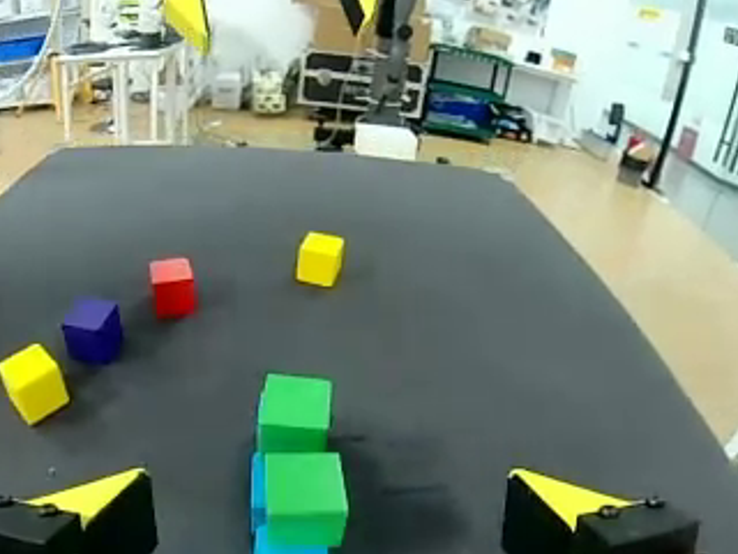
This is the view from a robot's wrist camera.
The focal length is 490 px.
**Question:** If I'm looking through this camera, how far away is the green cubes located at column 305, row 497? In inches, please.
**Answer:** about 6.5 in

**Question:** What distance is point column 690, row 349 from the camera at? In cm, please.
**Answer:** about 177.8 cm

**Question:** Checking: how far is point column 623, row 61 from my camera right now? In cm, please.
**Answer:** about 411.3 cm

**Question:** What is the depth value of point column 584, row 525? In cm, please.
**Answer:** about 6.7 cm

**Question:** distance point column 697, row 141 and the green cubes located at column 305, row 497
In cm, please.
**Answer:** about 436.3 cm

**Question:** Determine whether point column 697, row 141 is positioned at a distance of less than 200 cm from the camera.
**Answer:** nope

